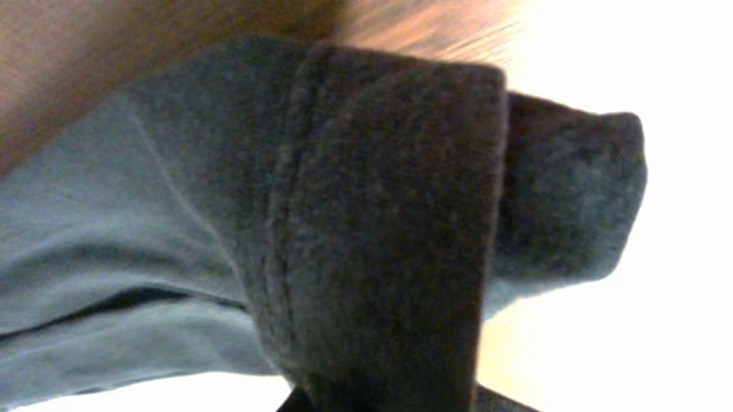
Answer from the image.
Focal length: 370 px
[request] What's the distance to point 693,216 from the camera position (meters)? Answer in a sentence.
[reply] Looking through the camera, point 693,216 is about 0.118 m away.
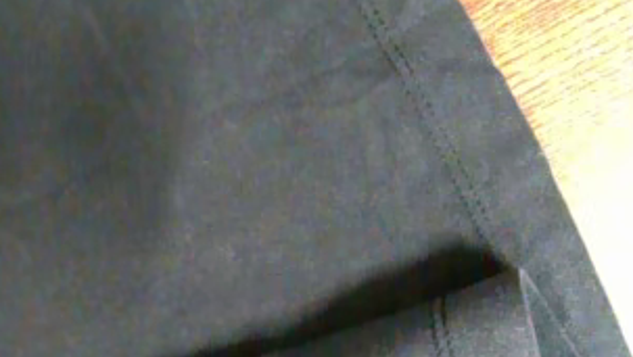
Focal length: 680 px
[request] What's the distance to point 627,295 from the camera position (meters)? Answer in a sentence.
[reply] Looking through the camera, point 627,295 is about 0.205 m away.
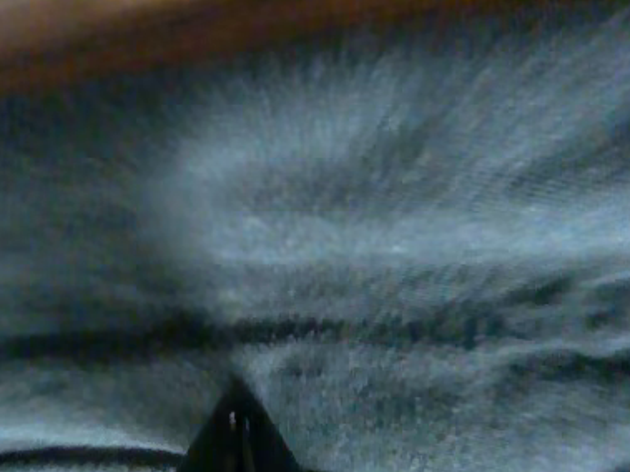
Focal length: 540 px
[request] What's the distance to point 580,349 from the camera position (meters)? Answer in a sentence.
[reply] Looking through the camera, point 580,349 is about 0.098 m away.
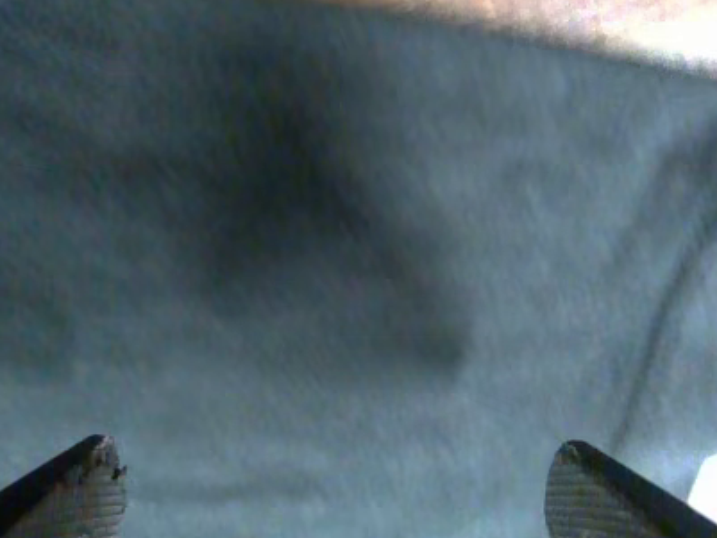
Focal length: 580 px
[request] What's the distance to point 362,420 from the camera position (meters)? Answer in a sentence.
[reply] Looking through the camera, point 362,420 is about 0.123 m away.
